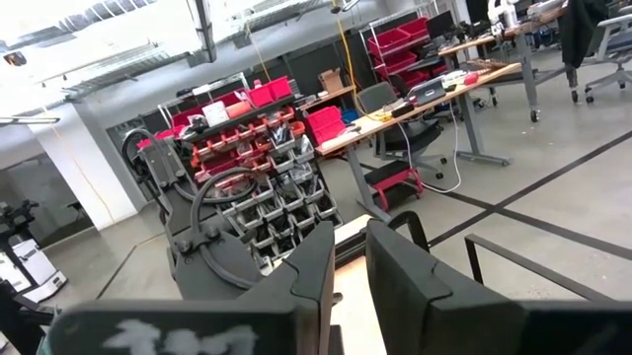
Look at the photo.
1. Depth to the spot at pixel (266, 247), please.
240.1 centimetres
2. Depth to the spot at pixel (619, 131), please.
253.0 centimetres
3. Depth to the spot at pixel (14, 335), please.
56.1 centimetres
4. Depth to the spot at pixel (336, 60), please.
539.9 centimetres
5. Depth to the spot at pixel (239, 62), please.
519.3 centimetres
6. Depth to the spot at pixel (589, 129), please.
275.6 centimetres
